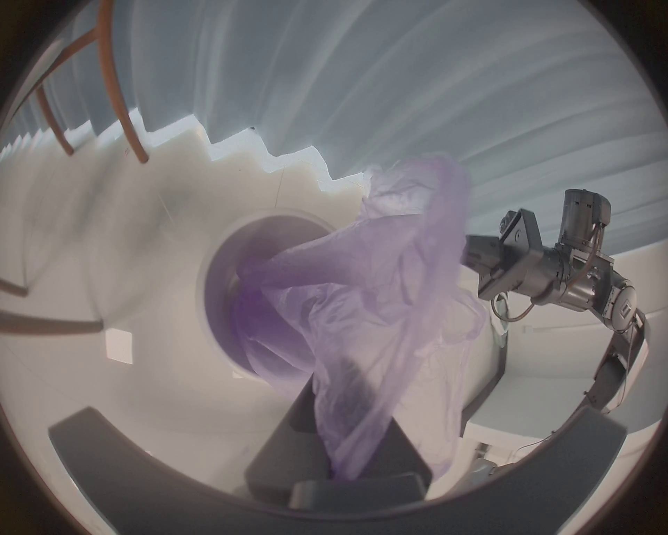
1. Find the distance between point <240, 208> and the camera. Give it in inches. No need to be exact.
17
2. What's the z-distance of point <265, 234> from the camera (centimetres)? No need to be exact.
26
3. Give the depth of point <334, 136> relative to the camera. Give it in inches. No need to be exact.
18
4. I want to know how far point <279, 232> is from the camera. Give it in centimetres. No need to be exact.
27
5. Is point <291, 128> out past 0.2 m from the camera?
yes
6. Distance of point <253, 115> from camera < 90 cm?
yes
